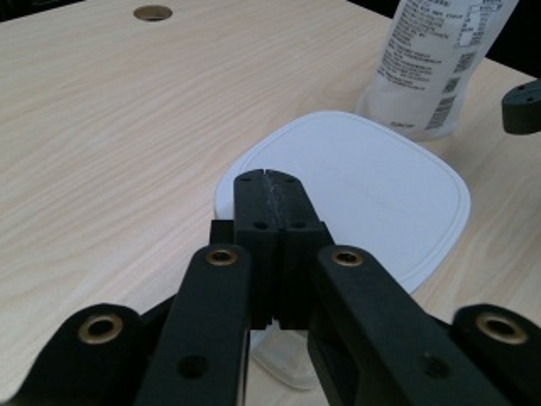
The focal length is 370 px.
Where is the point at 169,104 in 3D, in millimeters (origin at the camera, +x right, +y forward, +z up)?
(-95, 338, 93)

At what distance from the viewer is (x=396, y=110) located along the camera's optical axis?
1.029 ft

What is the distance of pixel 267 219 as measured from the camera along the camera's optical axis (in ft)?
0.29

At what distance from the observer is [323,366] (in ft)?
0.25

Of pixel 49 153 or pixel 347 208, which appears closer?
pixel 347 208

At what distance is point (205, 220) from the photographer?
257 millimetres

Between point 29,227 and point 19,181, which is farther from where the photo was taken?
point 19,181

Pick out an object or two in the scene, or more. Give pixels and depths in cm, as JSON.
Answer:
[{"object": "lid", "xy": [364, 185], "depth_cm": 12.5}]

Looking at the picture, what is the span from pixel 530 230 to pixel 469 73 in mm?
130

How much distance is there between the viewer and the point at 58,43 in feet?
1.27

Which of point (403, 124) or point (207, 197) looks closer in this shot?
point (207, 197)

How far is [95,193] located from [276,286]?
215mm

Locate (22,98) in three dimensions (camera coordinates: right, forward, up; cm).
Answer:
(-22.8, 31.8, 9.6)

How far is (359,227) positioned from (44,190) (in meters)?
0.24

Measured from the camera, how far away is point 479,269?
0.26 metres

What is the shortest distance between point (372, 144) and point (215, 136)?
198mm

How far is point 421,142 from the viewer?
13.58 inches

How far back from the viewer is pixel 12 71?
0.34 m
